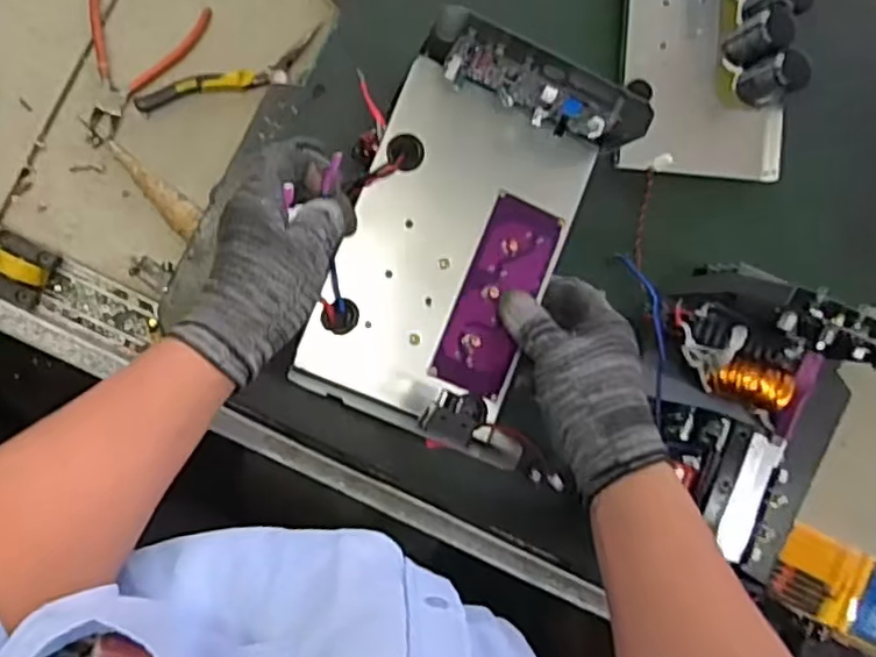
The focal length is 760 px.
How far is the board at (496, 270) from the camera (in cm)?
52.5
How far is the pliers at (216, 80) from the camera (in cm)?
69.1
